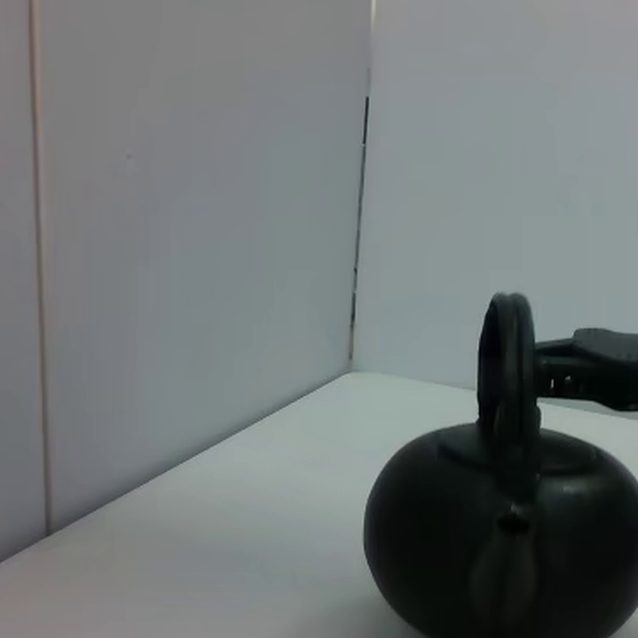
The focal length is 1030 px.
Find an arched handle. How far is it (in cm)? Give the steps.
Pixel: (510, 418)
Opposite edges: (501, 294), (514, 501)
Apparent size = √((514 − 501)² + (501 − 294)²) = 207 px
Real size ≈ 9.2 cm
Distance from the camera = focal length × real size / apparent size = 1030 × 9.2 / 207 = 45.8 cm
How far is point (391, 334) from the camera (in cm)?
92.0
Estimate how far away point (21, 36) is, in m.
0.503
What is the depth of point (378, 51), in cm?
84.9
